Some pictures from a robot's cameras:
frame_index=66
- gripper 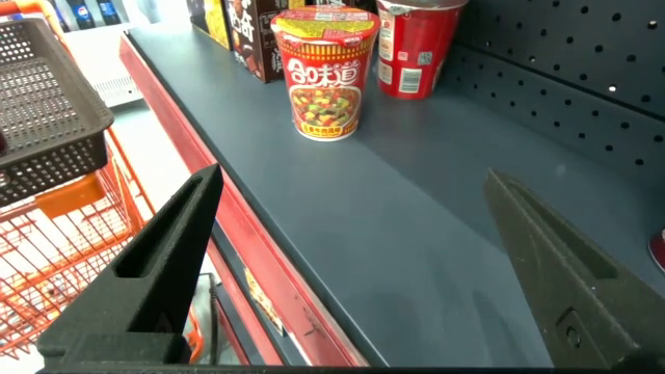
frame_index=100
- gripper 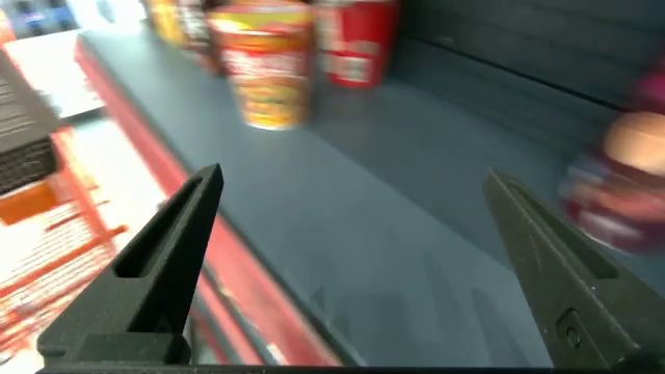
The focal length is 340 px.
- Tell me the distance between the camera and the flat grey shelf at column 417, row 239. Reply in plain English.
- The camera is separated from the flat grey shelf at column 417, row 239 by 0.26 meters.
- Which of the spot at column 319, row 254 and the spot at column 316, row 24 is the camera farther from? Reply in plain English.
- Measured from the camera, the farther of the spot at column 319, row 254 and the spot at column 316, row 24 is the spot at column 316, row 24.
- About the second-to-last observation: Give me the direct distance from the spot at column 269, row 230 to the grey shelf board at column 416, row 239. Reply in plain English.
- In the real scene, the spot at column 269, row 230 and the grey shelf board at column 416, row 239 are separated by 0.12 meters, point to point.
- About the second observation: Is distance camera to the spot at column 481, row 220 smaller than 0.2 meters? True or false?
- false
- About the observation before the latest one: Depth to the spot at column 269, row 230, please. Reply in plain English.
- By my estimate, the spot at column 269, row 230 is 0.28 meters from the camera.
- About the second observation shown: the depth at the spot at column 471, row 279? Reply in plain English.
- In camera coordinates, the spot at column 471, row 279 has a depth of 0.24 meters.
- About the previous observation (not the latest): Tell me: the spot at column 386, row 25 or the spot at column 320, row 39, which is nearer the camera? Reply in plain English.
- Measured from the camera, the closer of the spot at column 386, row 25 and the spot at column 320, row 39 is the spot at column 320, row 39.
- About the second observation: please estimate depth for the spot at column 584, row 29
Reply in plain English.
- In camera coordinates, the spot at column 584, row 29 has a depth of 0.29 meters.
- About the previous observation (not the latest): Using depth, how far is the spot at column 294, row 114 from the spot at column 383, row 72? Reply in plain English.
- The direct distance between the spot at column 294, row 114 and the spot at column 383, row 72 works out to 0.13 meters.
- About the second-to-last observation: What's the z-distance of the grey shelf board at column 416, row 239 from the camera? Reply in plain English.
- The grey shelf board at column 416, row 239 is at a depth of 0.27 meters.
